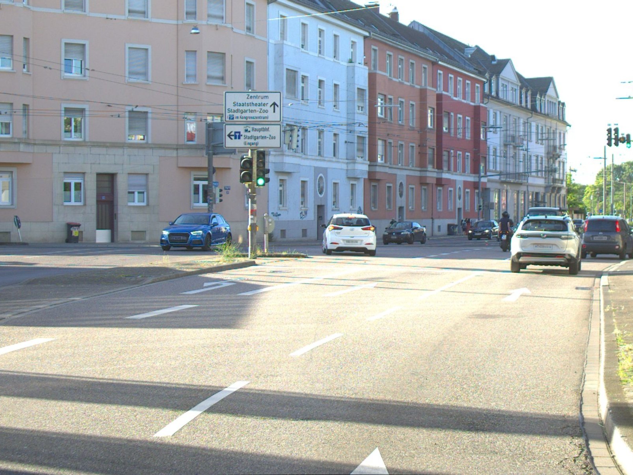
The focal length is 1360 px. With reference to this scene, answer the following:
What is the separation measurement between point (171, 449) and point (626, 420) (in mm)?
3075

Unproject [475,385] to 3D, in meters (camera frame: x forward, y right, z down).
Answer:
(11.92, 1.40, 1.29)

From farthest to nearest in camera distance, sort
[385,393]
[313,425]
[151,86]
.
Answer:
[151,86], [385,393], [313,425]

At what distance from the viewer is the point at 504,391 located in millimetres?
11586

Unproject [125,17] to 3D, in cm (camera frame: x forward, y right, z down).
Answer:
(7210, -1017, -1162)

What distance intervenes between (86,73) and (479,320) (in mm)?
54414

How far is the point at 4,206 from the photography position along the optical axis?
68.6m

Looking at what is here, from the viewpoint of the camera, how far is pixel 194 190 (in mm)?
74761

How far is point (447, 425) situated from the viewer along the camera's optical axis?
31.6ft

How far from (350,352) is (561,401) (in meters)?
3.95

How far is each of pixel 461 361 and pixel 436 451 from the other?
5.33 m

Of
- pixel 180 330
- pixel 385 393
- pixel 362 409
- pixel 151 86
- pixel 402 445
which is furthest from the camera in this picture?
pixel 151 86

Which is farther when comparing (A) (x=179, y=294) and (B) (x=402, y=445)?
(A) (x=179, y=294)

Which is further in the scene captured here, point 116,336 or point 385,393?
point 116,336

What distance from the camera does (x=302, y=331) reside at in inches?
669

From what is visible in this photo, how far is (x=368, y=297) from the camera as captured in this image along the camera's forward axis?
78.1ft

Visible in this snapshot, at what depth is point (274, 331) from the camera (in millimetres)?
16824

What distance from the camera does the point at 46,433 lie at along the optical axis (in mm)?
9194

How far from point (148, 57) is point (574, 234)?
140ft

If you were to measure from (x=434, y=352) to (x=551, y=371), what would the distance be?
1.97 metres

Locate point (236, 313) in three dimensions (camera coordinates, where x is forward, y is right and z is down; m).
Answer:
(19.73, -1.16, 1.09)

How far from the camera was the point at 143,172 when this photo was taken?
7310cm

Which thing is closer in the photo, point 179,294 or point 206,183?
point 179,294
